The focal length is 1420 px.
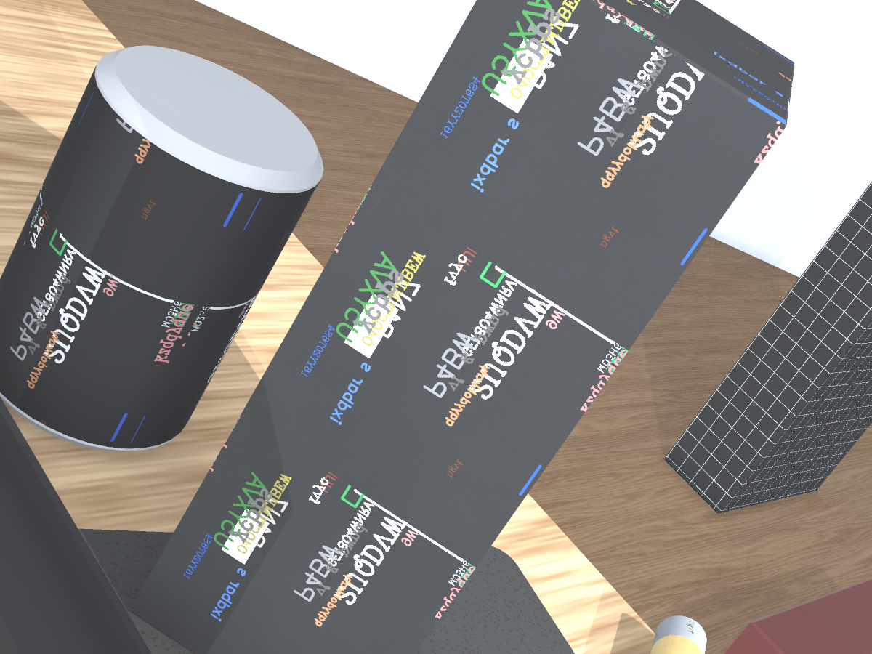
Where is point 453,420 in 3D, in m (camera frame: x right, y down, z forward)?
(0.004, 0.023, 0.349)

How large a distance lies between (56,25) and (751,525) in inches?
92.02

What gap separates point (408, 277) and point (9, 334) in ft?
0.514

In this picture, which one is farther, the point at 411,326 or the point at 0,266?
the point at 0,266

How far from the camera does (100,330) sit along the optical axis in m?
0.421

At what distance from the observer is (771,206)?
425.1cm

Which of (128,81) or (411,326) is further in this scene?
(128,81)

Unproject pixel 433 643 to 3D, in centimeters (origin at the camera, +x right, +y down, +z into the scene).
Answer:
(-0.1, 10.0, 45.2)

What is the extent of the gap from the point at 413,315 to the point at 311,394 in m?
0.035

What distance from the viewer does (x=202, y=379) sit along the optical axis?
0.452 metres

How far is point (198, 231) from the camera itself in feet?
1.336

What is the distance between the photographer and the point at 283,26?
3737mm

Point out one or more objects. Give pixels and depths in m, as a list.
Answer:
- can (147,247): 0.408 m

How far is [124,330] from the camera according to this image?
42.1 centimetres

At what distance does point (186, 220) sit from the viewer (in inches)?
15.93

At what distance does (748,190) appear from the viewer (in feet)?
13.811

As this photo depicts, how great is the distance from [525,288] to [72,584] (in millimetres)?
154

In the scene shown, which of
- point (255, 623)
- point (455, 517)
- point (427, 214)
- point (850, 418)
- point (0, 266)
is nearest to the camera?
point (427, 214)
